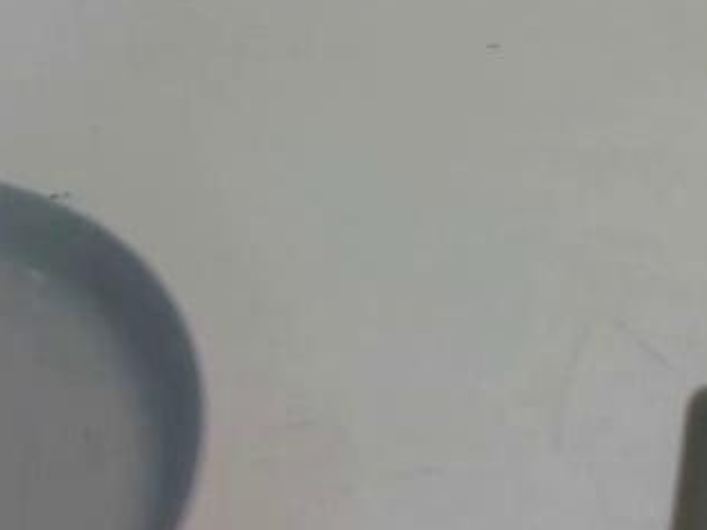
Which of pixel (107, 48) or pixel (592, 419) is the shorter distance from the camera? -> pixel (592, 419)
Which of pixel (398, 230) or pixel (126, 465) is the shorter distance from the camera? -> pixel (126, 465)
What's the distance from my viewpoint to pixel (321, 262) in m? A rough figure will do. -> 0.34
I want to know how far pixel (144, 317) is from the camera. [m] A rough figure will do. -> 0.30
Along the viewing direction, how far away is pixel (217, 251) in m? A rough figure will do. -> 0.34
